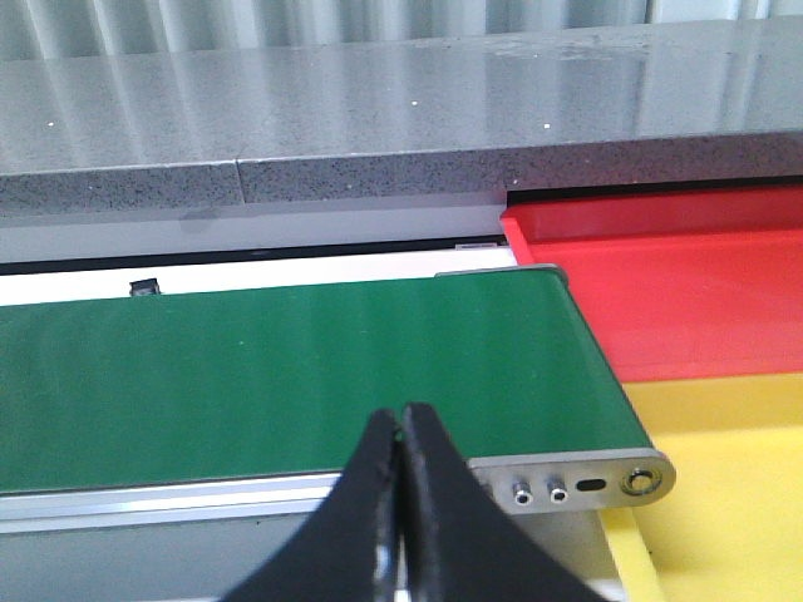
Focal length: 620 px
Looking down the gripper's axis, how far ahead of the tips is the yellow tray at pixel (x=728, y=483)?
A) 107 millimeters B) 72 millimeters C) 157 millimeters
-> C)
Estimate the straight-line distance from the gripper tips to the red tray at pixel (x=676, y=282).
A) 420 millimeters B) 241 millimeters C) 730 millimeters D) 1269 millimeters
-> A)
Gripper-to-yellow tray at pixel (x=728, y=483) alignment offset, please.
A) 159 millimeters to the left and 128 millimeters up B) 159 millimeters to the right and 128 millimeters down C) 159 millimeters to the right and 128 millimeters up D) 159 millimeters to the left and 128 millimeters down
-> B)
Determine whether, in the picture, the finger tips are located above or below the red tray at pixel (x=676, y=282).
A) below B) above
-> A)
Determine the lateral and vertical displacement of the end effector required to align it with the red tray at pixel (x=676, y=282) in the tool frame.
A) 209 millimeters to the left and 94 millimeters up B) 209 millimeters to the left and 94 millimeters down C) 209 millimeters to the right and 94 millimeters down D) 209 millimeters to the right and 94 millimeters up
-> C)
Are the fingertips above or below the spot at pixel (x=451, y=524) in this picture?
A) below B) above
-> B)
